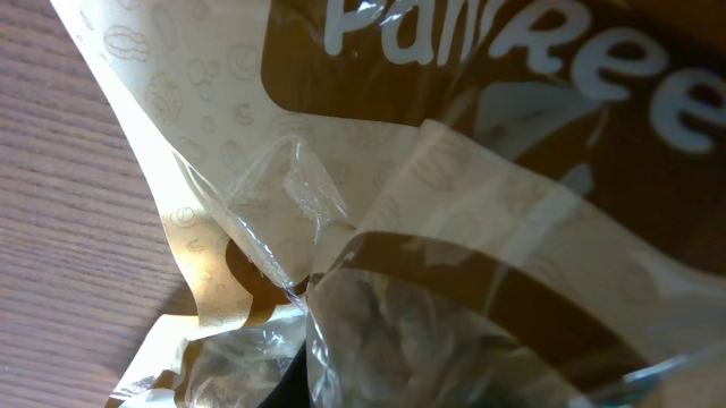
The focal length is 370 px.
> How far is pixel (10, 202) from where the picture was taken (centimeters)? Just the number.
9.3
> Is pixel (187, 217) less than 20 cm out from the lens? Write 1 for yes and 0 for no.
1
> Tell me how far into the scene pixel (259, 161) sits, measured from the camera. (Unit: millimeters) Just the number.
80
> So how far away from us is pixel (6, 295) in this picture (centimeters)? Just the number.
11.0
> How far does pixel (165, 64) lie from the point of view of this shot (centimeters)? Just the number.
7.2
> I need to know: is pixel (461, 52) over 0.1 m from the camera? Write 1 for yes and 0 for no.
0
